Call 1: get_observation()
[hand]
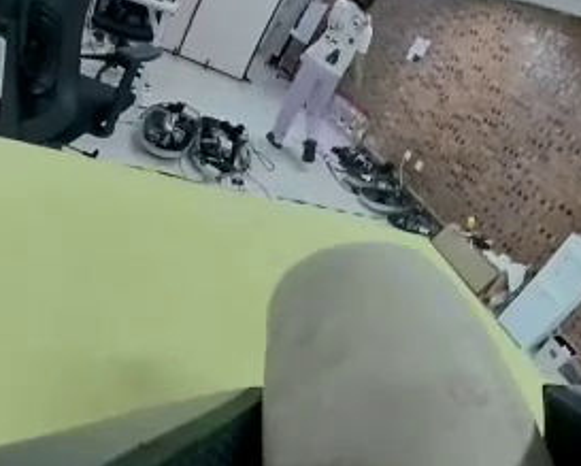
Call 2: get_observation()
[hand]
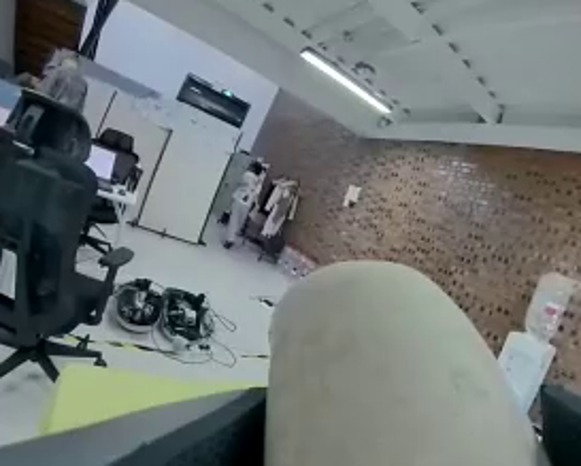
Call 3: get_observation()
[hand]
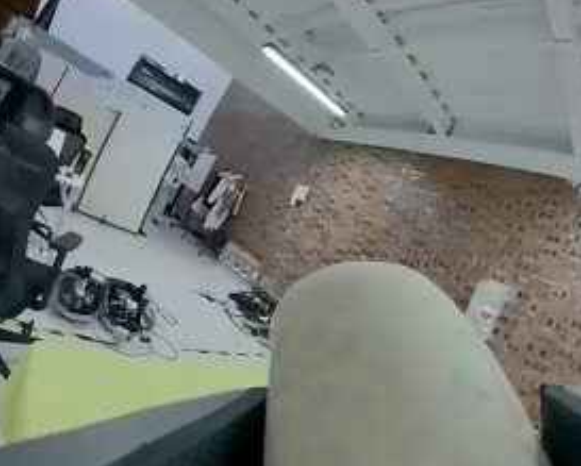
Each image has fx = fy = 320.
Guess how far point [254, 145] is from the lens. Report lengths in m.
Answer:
It's 6.42m away.
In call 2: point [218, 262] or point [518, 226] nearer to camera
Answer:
Should be point [518, 226].
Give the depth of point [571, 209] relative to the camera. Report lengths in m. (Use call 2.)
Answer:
Point [571, 209] sits about 1.89m away.
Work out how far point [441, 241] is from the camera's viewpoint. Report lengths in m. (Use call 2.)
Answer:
Close to 3.00m.
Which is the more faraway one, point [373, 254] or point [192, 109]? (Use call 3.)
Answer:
Point [192, 109] is further.
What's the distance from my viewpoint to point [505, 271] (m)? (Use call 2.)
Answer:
Somewhere near 2.29m.
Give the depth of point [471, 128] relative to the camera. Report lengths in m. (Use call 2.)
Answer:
I'd estimate 3.01m.
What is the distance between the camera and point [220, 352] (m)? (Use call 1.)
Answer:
It's 0.22m away.
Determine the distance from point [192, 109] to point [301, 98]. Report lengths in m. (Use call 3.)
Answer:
Somewhere around 4.01m.
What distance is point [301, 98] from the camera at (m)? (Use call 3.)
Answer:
Approximately 4.42m.
